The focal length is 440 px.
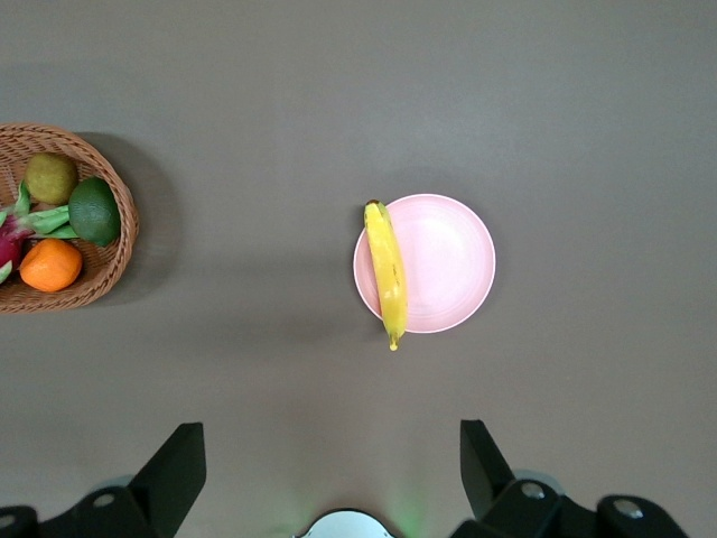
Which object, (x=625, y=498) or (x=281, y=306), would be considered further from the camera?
(x=281, y=306)

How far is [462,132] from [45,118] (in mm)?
584

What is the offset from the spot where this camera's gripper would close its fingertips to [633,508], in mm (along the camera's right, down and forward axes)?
(70, -8, -71)

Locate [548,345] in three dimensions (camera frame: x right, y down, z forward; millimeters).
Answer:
(277, 111, 639)

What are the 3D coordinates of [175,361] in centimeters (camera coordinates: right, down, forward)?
(-28.7, 14.0, 66.7)

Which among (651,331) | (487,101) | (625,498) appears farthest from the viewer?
(651,331)

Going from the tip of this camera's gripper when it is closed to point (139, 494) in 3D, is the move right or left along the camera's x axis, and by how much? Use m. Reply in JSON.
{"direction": "left", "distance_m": 0.048}

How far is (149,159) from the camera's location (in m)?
0.611

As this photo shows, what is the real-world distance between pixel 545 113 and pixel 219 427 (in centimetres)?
66.9

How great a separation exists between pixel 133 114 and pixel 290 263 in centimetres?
30.1

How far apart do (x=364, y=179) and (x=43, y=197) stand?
0.432 meters

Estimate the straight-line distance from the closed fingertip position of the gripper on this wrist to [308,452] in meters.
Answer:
0.575

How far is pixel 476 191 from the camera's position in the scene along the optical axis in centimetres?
60.3

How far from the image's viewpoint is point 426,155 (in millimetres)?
597

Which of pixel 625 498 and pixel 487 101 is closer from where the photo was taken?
pixel 625 498

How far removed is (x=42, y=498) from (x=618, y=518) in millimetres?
922

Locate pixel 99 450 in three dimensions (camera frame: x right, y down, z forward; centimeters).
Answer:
(-42.8, 29.2, 70.0)

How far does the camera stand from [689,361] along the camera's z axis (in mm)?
636

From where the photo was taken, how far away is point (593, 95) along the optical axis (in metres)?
0.574

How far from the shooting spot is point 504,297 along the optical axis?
629 millimetres

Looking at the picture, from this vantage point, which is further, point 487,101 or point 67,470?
point 67,470

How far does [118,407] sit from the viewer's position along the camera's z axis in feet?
2.246

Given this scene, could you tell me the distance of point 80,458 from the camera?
0.704 metres

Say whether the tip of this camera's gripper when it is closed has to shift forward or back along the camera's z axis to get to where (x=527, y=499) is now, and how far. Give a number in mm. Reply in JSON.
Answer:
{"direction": "back", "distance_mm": 64}

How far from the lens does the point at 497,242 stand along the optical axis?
2.017ft

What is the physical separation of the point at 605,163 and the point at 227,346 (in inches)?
23.72

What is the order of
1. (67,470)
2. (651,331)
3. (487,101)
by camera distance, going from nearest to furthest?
(487,101), (651,331), (67,470)
